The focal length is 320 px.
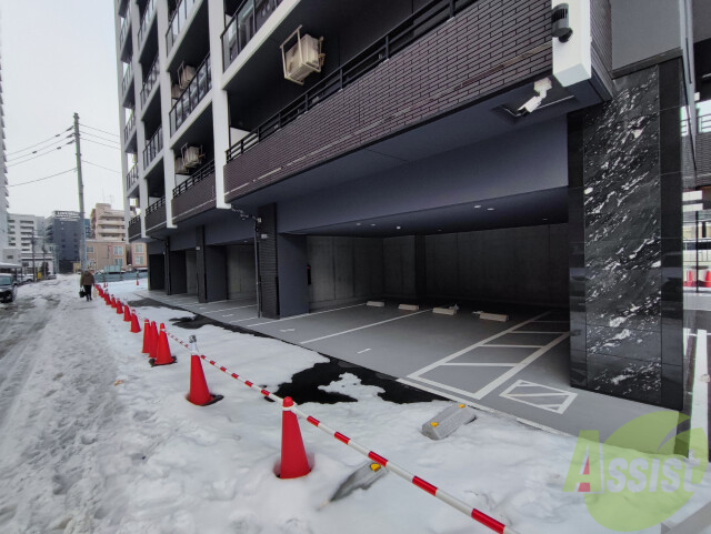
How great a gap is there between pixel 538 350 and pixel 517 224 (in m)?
6.12

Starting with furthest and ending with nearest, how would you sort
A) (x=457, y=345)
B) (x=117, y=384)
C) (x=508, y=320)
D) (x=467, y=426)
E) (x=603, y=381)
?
(x=508, y=320) → (x=457, y=345) → (x=117, y=384) → (x=603, y=381) → (x=467, y=426)

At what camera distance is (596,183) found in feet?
14.6

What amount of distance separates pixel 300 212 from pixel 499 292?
8754 millimetres

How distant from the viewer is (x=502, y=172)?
17.4ft

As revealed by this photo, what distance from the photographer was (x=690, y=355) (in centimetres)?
612

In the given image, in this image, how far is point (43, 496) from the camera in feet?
9.61

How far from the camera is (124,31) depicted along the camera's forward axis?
2412cm

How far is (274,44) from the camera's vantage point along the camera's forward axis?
878 centimetres

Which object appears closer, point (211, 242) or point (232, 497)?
point (232, 497)

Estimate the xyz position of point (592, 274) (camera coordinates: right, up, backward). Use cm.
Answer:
(339, -11, -454)

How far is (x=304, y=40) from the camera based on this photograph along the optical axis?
26.2 ft

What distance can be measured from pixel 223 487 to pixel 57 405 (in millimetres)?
3839

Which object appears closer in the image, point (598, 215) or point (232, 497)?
point (232, 497)

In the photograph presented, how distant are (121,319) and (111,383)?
7887mm

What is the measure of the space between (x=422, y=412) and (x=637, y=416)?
2.58 m

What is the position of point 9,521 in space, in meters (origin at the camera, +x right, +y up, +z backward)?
(-2.91, -2.14, -2.67)

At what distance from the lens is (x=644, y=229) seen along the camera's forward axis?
13.6ft

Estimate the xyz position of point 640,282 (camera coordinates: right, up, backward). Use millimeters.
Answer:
(3761, -205, -4184)

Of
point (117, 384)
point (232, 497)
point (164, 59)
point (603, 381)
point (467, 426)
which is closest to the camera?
point (232, 497)

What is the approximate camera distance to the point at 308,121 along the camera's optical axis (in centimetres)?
730

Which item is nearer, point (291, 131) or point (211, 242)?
point (291, 131)

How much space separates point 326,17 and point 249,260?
13.4 meters
